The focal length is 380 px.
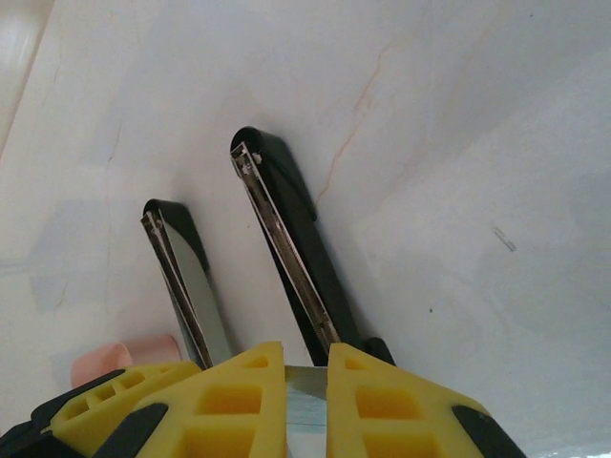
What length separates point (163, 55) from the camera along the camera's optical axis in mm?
305

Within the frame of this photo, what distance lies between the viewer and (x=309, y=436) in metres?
0.232

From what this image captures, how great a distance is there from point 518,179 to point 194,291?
20.9 cm

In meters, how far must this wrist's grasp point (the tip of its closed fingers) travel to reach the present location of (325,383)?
0.007

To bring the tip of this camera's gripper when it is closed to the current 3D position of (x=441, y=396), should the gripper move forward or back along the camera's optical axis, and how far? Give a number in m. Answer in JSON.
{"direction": "back", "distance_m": 0.028}

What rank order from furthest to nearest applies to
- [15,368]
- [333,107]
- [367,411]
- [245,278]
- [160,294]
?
[15,368]
[160,294]
[245,278]
[333,107]
[367,411]

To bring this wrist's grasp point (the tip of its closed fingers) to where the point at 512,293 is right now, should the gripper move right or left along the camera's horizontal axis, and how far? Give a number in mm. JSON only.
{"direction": "right", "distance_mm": 87}

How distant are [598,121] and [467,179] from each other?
1.96 inches

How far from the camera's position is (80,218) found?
0.423 m

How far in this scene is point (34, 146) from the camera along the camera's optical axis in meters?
0.503

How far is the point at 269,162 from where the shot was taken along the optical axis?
208 millimetres

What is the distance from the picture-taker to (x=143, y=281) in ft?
1.133

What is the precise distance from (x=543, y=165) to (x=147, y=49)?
0.314 m

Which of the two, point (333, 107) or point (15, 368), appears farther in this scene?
point (15, 368)

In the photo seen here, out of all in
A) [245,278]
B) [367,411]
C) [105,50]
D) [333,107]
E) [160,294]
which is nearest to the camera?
[367,411]

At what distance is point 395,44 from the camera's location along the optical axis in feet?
0.602

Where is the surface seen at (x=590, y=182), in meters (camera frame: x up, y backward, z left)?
(0.017, -0.140, -0.108)

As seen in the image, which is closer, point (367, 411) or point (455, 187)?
point (367, 411)

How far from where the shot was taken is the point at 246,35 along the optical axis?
24.6cm

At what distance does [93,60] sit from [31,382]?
1.613 feet

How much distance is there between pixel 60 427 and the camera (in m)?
0.152

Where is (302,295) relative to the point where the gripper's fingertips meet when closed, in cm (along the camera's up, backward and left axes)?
(-0.1, -10.2, 0.2)

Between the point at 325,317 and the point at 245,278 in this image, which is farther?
the point at 245,278

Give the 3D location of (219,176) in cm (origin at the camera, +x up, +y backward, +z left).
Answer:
(3.8, -27.1, 6.1)

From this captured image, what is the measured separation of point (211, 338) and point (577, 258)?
0.211m

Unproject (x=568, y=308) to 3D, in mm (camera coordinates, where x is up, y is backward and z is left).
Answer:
(-31, -146, -104)

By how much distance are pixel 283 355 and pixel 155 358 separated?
9.83 inches
